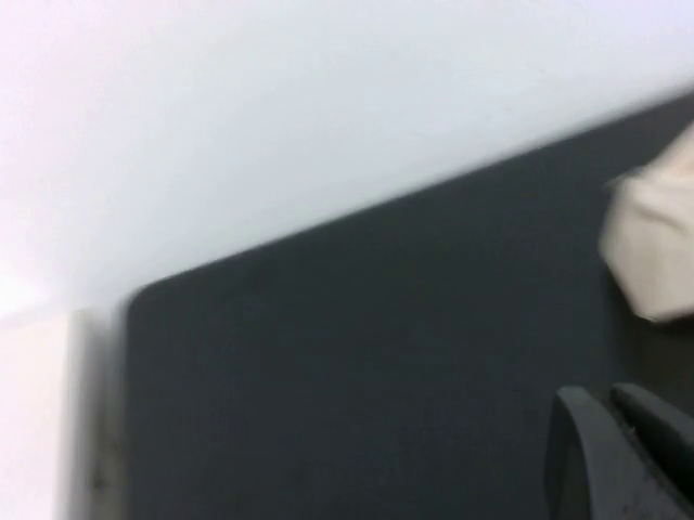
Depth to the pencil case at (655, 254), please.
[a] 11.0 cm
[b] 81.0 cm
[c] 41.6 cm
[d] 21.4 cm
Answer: c
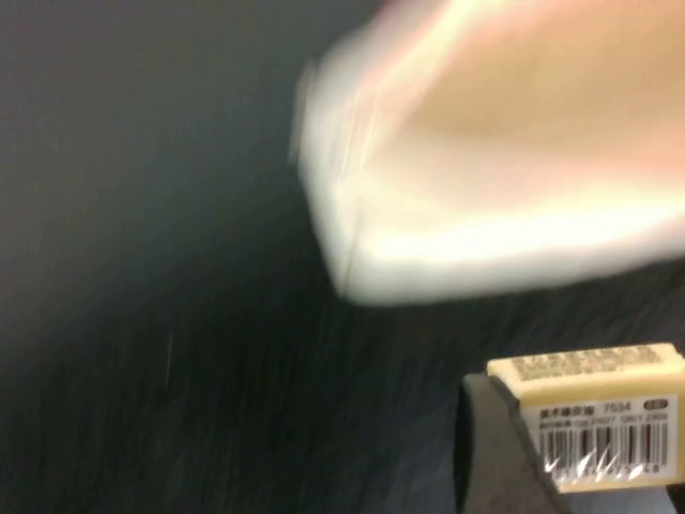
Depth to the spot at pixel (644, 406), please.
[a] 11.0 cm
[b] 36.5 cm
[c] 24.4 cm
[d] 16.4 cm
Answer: a
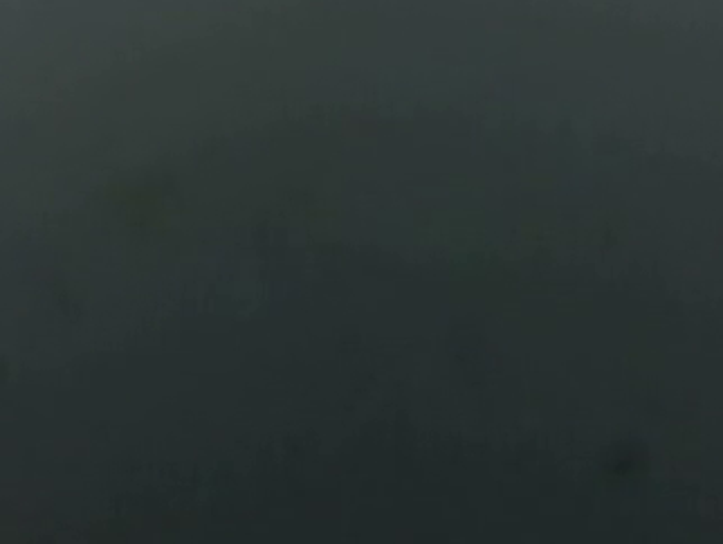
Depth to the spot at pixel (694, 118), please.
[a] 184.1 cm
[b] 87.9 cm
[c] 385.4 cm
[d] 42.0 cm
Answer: d
